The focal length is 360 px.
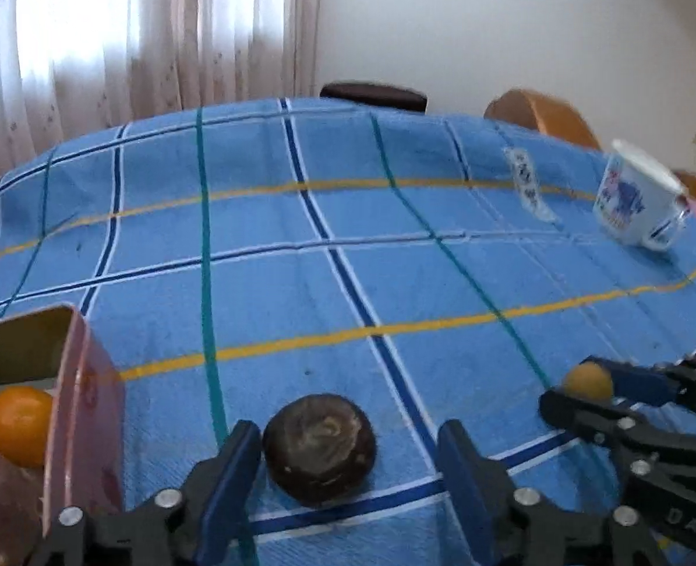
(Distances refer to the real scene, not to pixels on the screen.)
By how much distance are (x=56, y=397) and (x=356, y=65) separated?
99.29 inches

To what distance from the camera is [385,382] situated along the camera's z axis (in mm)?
149

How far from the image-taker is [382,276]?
0.207m

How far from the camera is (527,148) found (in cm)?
34.2

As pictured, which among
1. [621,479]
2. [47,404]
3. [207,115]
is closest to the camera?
[621,479]

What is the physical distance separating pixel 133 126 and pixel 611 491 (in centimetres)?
43.6

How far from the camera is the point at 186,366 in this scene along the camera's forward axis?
147mm

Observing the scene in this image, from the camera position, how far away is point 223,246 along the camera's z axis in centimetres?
21.9

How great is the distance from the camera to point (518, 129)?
14.13 inches

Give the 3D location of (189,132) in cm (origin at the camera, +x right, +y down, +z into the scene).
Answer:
(-13.6, -13.5, 27.0)

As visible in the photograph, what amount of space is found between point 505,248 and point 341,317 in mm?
147

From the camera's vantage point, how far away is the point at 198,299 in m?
0.181

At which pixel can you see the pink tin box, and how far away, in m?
[80,382], 0.095 m

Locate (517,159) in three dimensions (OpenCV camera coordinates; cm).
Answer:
(17.7, -13.7, 33.2)

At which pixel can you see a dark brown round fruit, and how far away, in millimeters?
[320, 449], 103 millimeters

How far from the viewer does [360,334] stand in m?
0.169

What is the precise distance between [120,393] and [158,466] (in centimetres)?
3.9

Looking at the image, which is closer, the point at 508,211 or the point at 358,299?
the point at 358,299
